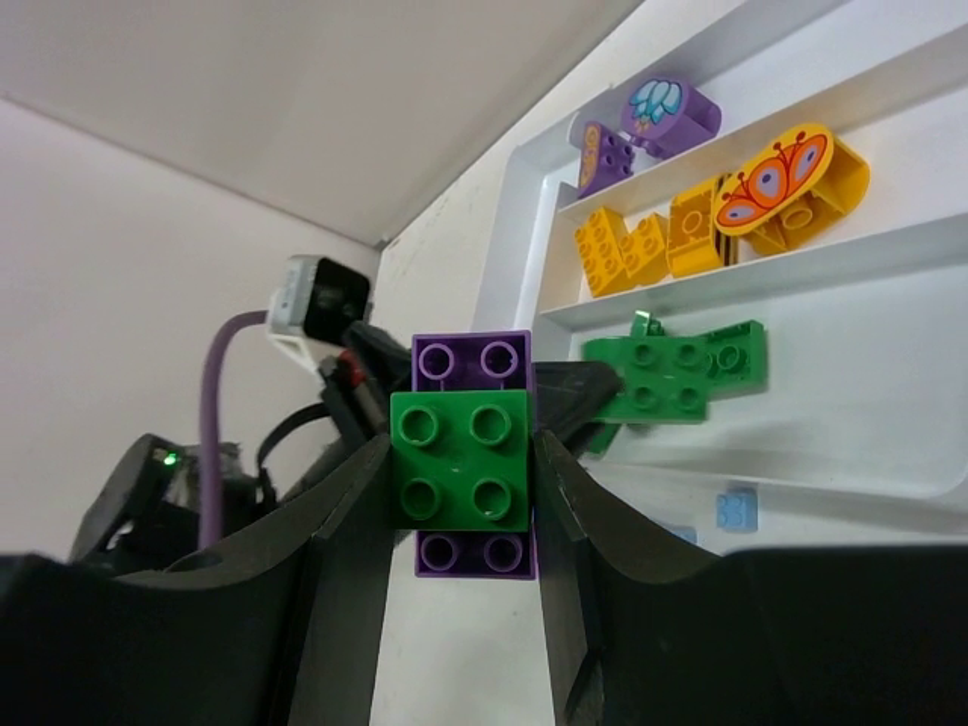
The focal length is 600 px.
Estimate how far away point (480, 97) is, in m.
0.645
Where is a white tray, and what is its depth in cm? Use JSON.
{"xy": [852, 449], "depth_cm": 24.8}
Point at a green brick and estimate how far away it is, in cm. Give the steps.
Pixel: (459, 439)
Opposite edges: (460, 392), (460, 530)
Size in pixels = 530 - 392 = 138 px
Physical size ≈ 3.1 cm
Depth = focal length * physical size / size in pixels = 600 * 3.1 / 138 = 13.5 cm
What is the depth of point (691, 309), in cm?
34.2
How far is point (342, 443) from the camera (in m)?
0.264
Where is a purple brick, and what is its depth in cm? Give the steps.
Pixel: (472, 362)
Opposite edges: (413, 360), (530, 360)
Size in pixels = 530 - 413 = 117 px
Physical size ≈ 3.0 cm
Depth = focal length * physical size / size in pixels = 600 * 3.0 / 117 = 15.4 cm
